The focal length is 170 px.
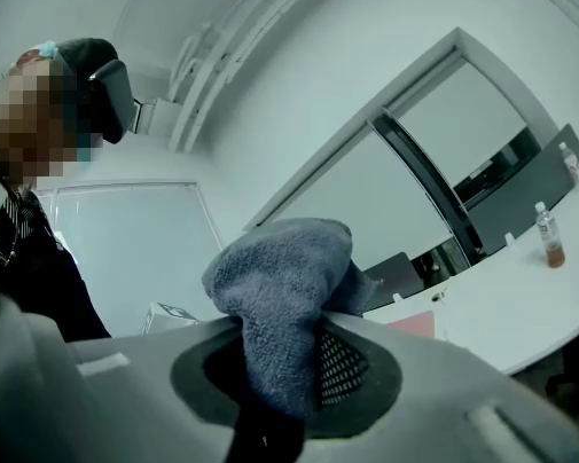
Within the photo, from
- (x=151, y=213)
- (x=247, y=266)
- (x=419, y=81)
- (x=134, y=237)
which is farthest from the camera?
(x=151, y=213)

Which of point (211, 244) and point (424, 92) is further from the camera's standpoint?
point (211, 244)

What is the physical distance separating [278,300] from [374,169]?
1.214 meters

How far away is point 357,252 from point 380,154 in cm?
71.4

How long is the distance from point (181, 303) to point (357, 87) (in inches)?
69.48

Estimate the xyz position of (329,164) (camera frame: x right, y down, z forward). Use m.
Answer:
(0.303, -0.508, 1.244)

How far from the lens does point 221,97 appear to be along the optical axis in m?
1.743

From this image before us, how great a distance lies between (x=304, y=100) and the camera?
3.668 ft

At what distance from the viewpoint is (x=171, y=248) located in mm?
1091

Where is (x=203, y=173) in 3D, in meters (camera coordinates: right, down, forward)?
(-0.867, -0.576, 1.598)

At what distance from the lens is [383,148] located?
3.236ft

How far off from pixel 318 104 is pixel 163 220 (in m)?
1.414

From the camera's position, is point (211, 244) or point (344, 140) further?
point (211, 244)

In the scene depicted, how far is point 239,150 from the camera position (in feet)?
5.538

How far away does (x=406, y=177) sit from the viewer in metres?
0.933

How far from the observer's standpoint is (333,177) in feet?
4.117

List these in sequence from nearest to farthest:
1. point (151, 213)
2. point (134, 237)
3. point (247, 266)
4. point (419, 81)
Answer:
point (247, 266), point (419, 81), point (134, 237), point (151, 213)

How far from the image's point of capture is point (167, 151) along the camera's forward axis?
1.438 meters

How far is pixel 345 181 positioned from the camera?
119.9 cm

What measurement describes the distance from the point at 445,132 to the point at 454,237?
660 mm

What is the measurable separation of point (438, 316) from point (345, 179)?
1.004m

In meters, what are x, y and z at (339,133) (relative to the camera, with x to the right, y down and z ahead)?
(0.326, -0.636, 1.008)
